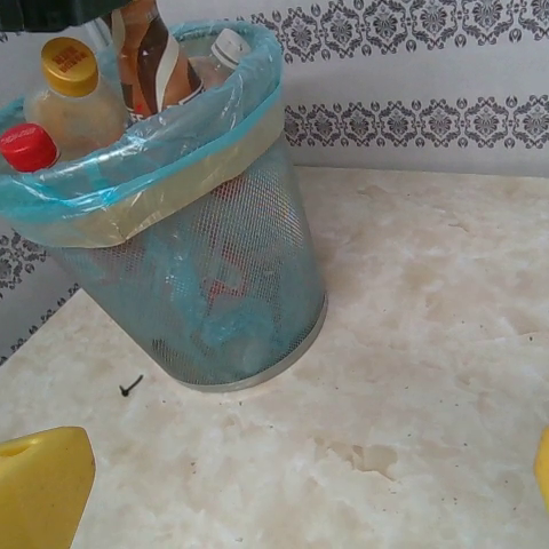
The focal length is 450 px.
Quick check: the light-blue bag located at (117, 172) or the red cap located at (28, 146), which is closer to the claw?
The light-blue bag
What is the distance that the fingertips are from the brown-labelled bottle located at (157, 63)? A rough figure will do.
About 282 mm
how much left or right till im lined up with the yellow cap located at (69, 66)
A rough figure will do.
144 mm left
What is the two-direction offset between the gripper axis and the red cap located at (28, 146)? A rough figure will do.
175 mm left, 26 mm up
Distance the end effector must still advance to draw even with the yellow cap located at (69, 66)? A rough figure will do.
About 225 mm
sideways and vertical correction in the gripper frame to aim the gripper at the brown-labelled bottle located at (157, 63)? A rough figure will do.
100 mm left, 73 mm up
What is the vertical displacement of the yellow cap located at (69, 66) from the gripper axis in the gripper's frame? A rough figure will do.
71 mm up
